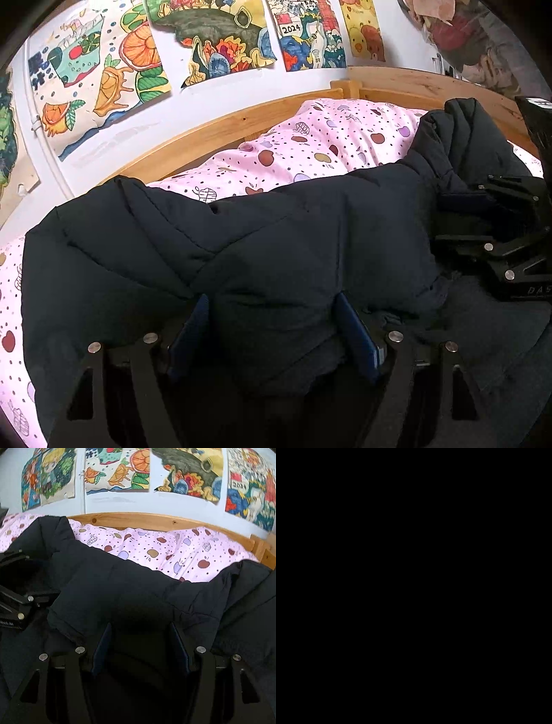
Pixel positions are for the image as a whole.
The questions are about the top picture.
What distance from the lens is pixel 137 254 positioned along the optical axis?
91mm

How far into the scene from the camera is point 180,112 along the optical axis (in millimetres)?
331

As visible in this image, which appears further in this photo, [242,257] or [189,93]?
[189,93]

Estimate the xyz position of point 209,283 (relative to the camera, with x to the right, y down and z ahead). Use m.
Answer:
(-0.030, 0.020, 0.095)

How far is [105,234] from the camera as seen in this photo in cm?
8.8

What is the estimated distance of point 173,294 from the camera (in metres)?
0.09

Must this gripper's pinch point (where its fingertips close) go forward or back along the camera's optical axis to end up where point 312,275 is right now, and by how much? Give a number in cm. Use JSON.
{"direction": "back", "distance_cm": 3.6}

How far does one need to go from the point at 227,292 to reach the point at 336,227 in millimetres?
62

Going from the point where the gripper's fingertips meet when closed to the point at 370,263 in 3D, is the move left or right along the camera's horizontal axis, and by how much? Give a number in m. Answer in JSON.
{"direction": "right", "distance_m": 0.049}

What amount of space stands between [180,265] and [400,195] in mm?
140

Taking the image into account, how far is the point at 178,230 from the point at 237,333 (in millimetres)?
57

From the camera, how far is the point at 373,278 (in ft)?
0.31

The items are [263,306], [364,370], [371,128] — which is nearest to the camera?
[364,370]

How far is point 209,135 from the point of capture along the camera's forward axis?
0.33 metres

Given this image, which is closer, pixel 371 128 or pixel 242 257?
pixel 242 257

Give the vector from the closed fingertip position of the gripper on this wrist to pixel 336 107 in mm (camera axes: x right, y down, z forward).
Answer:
(87, -215, 110)

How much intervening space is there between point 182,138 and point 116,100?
16.5cm

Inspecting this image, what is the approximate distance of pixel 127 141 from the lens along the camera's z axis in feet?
0.98

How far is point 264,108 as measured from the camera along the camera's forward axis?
361 mm

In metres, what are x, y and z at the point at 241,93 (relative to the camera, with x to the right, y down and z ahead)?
(-0.067, -0.318, 0.378)

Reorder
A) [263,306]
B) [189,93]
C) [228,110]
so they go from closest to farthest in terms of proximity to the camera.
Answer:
[263,306] < [189,93] < [228,110]

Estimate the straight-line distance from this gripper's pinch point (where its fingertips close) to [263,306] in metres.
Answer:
0.04

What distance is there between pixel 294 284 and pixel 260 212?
0.04m

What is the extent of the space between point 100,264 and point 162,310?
43 mm

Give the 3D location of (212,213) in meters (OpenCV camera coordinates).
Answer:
(-0.032, -0.014, 0.108)

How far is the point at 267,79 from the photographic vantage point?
0.39 meters

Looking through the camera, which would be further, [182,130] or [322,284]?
[182,130]
